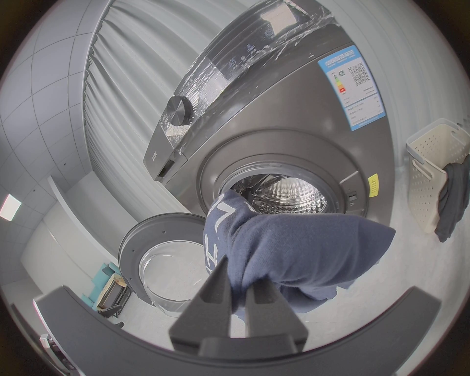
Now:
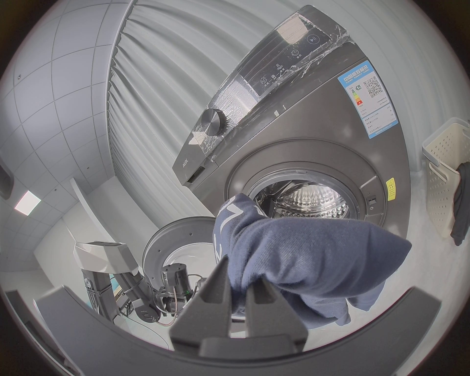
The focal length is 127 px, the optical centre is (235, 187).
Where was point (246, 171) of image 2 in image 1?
[217, 165]
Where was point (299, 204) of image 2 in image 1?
[279, 196]
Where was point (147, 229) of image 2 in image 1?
[127, 226]
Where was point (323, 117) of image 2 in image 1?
[301, 104]
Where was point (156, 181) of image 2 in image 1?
[134, 175]
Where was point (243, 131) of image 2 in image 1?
[211, 120]
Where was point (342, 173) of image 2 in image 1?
[321, 167]
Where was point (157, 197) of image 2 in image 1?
[136, 191]
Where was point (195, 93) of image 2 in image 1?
[172, 81]
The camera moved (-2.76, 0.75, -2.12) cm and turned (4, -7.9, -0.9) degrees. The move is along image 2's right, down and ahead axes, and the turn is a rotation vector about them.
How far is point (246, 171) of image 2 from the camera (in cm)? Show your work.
Match in image 1: (217, 165)
Lens distortion: small
With the camera's turn undone = (217, 165) rotated by (-4, 7.9, 0.9) degrees = (235, 174)
Disparity in x = 235 - 246 = -11 px
Pixels from centre = 235 - 235 = 0 px
Depth = (focal length × move right - pixels from centre × move ahead) / disparity = (127 × (-2.76) - 0 × (-2.12)) / (-11) = (-350.52 - 0) / (-11) = -350.52 / (-11) = 31.9 cm
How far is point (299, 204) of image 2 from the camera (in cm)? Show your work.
Match in image 1: (279, 196)
Lens distortion: too large to triangulate
Depth ≈ 60.1 cm
